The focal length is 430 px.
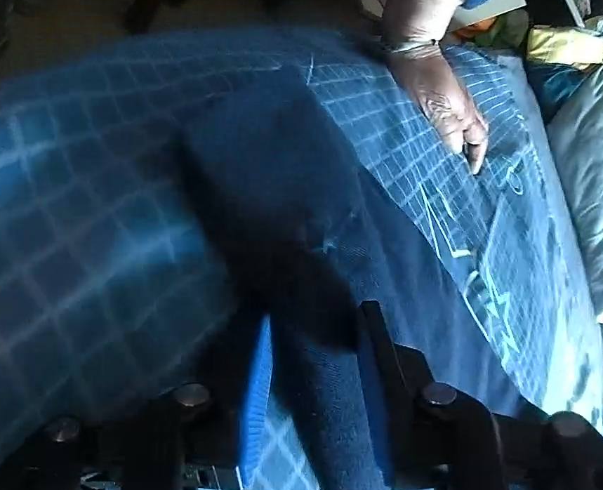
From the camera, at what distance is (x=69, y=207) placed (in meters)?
0.096

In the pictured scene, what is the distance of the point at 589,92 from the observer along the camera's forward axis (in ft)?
3.179

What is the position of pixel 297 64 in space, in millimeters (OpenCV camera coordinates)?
(-2, -97, 222)

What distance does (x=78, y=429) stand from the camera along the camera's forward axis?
0.068 meters

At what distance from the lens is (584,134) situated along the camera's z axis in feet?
3.147

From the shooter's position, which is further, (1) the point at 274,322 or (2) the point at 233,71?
(2) the point at 233,71

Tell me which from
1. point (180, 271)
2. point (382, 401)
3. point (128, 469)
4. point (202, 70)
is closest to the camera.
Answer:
point (128, 469)

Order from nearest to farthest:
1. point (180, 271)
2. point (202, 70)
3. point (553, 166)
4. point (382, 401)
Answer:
point (382, 401) → point (180, 271) → point (202, 70) → point (553, 166)

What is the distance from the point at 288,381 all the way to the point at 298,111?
102 millimetres

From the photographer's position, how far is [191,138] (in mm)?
131

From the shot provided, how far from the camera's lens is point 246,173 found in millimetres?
139

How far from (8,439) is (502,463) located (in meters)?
0.093

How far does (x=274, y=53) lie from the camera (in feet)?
0.700

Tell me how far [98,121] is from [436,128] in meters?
0.284

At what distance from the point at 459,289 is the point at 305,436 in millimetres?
170

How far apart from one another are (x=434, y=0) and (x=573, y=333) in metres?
0.640

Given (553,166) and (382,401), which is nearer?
(382,401)

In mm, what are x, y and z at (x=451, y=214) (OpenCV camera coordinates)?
(104, -20, 293)

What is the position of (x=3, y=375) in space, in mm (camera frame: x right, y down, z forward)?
(-62, 29, 73)

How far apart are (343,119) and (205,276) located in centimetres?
13.8

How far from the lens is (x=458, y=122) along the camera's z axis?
34.2 cm

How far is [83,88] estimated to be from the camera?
11.2 cm

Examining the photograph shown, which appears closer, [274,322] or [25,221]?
[25,221]
